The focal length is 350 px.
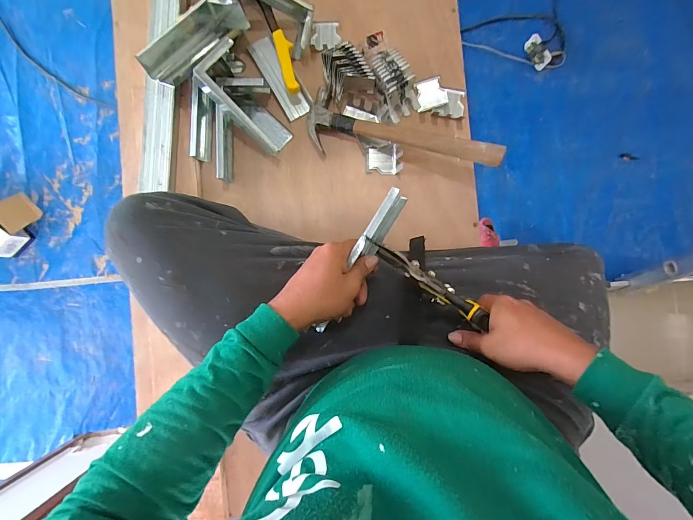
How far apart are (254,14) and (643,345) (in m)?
1.715

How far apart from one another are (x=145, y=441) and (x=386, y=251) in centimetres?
30.7

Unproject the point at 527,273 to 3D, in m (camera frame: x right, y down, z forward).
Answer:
(0.266, 0.020, 0.510)

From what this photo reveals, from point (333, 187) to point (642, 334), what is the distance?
4.972ft

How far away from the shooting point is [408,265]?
1.375 ft

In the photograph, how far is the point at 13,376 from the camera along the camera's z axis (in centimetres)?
133.3

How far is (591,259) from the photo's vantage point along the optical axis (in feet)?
1.972

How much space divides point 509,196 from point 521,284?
2.923ft

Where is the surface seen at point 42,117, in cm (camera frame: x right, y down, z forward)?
(-114.5, -53.5, 130.3)

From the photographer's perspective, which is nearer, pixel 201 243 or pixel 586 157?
pixel 201 243

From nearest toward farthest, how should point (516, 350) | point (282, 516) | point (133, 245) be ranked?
point (282, 516), point (516, 350), point (133, 245)

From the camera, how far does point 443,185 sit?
59.0 centimetres

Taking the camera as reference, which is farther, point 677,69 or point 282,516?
point 677,69

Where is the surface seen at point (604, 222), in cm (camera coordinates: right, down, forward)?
(95.7, -14.0, 128.5)

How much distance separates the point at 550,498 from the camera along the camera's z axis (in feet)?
0.611

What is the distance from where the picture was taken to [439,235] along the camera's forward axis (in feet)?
1.915

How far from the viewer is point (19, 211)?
125.3 centimetres

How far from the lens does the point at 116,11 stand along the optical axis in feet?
1.960

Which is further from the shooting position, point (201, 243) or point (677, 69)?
point (677, 69)

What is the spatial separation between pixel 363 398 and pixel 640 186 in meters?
1.475

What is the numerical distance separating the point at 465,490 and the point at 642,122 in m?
1.591

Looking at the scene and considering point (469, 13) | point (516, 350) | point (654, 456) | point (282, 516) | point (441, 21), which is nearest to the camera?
point (282, 516)

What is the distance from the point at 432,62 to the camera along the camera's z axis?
592 millimetres
